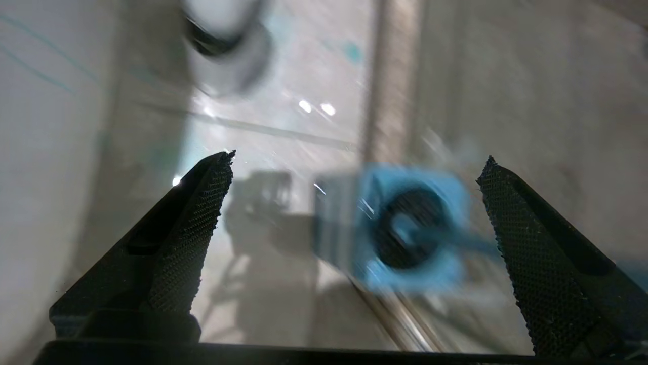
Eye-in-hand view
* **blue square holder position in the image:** [410, 227]
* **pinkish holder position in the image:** No pinkish holder visible
